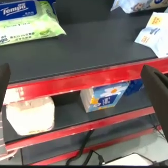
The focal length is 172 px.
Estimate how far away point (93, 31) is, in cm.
42.8
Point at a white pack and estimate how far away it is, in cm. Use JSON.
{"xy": [30, 116], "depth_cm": 58.0}
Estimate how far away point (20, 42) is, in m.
0.40
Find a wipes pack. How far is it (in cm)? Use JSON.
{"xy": [17, 22], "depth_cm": 36.0}
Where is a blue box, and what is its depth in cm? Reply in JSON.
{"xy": [106, 96], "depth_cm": 64.1}
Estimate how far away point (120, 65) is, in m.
0.38
